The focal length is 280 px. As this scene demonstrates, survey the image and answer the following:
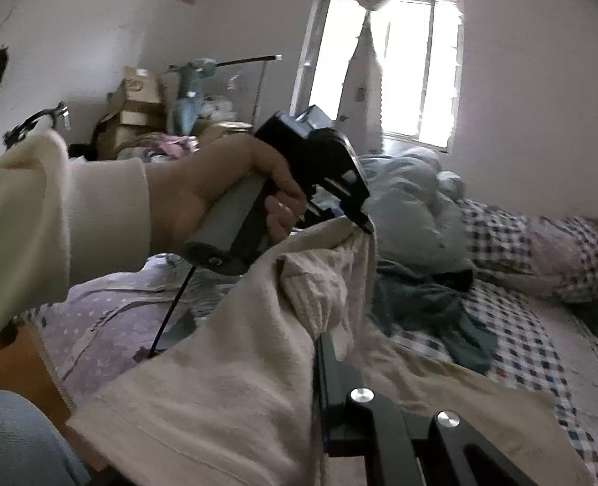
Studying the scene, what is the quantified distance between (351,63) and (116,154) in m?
1.426

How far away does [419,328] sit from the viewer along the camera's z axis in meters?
0.490

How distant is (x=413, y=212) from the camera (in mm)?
661

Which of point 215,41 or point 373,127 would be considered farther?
point 215,41

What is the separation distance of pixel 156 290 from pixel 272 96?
163.6 centimetres

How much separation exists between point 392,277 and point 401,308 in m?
0.065

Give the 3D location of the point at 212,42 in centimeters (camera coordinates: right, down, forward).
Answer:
(-65.8, -152.6, 164.5)

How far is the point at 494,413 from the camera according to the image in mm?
252

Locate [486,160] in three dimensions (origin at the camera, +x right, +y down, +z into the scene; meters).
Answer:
(0.967, -0.457, 1.178)

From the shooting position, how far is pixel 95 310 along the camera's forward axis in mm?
367

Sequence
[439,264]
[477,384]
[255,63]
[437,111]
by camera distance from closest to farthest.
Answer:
[477,384], [439,264], [437,111], [255,63]

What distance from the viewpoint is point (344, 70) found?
5.004ft

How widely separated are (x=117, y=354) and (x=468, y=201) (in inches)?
51.57

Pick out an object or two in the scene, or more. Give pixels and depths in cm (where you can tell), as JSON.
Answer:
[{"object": "clothes rack", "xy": [260, 93], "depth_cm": 158.8}, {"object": "window", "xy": [388, 66]}, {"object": "beige fleecy garment", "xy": [233, 362]}]

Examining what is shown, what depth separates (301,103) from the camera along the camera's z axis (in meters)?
1.683

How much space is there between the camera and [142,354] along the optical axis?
1.028ft

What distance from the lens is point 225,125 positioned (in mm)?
1507

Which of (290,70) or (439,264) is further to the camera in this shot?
(290,70)
